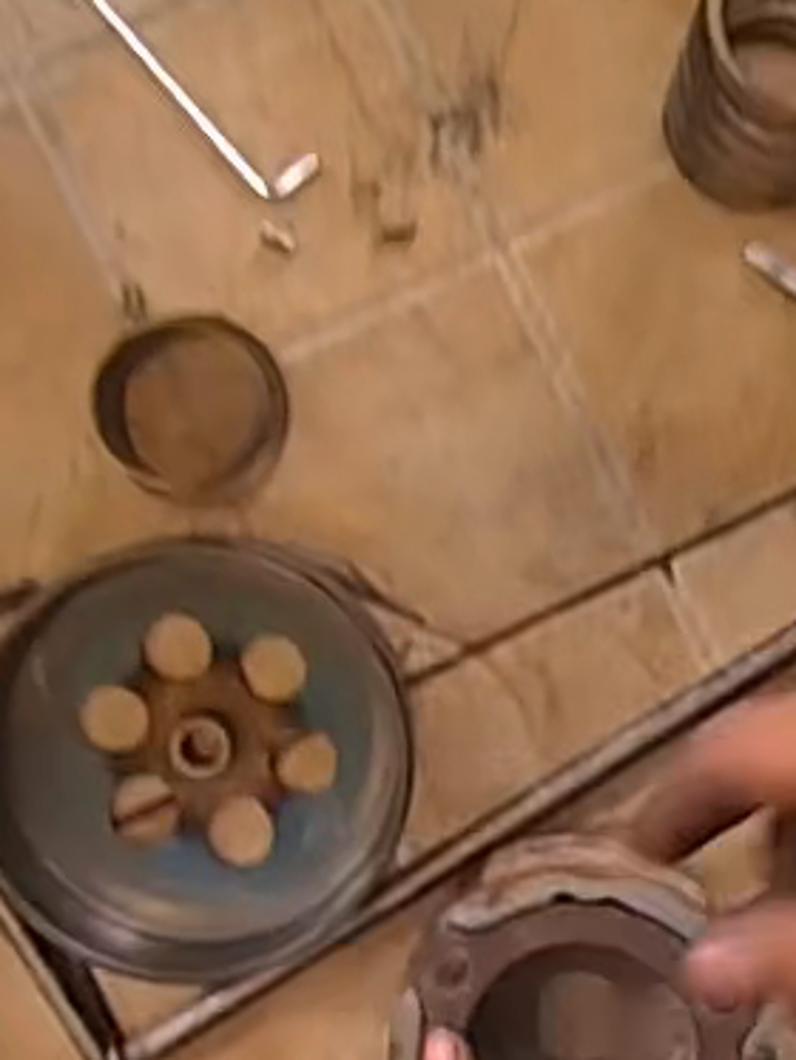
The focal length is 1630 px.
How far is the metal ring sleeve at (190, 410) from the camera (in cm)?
44.8
